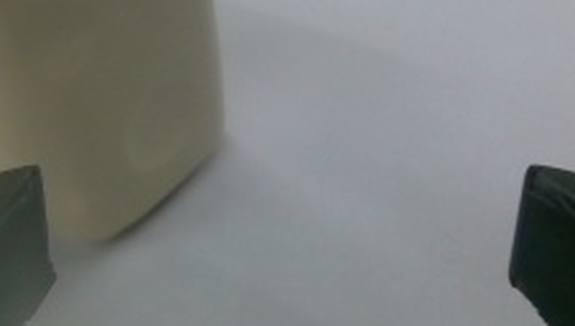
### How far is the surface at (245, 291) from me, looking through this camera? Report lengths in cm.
Approximately 17.8 cm.

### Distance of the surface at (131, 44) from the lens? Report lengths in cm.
Depth: 14.5 cm.

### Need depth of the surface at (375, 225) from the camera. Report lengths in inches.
Looks like 7.7 in.

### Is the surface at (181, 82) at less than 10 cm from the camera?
No

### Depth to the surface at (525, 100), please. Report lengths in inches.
It's roughly 9.4 in from the lens.

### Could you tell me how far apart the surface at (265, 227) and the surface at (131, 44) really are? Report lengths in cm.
About 8.1 cm apart.

